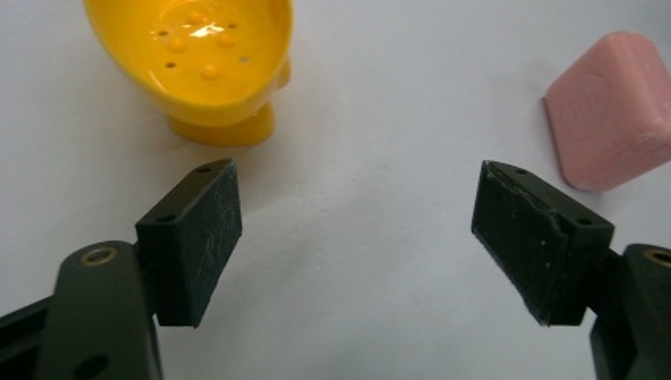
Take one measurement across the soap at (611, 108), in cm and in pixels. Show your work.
True size ≈ 7.9 cm
Edges: (595, 43), (629, 180)
Size in pixels = √((629 - 595)² + (180 - 43)²) = 141 px
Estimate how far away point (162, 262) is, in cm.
7.2
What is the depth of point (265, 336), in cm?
12.8
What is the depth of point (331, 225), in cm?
15.4
